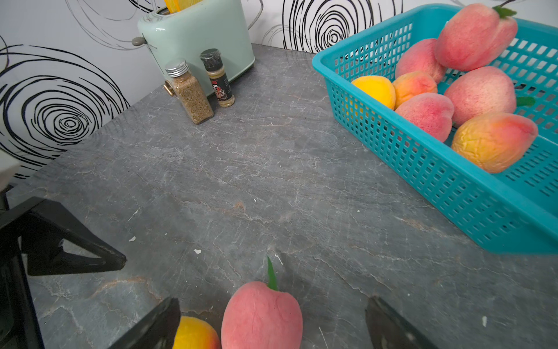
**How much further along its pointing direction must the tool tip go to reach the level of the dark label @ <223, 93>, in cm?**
40.4 cm or so.

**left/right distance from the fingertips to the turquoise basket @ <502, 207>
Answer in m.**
That's 0.197 m right.

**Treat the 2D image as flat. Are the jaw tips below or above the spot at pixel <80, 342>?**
The jaw tips appear above the spot at pixel <80, 342> in the 2D image.

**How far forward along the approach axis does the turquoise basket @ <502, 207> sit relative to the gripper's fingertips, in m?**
Looks like 0.076 m.

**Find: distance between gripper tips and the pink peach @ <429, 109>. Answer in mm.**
Around 278 mm to the pink peach @ <429, 109>.

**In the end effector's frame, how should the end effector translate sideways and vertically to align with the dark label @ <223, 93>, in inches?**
The sideways and vertical offset from the gripper's axis to the dark label @ <223, 93> is 4.5 in left and 1.7 in up.

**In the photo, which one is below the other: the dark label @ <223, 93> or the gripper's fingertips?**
The gripper's fingertips appear below the dark label @ <223, 93> in the photo.

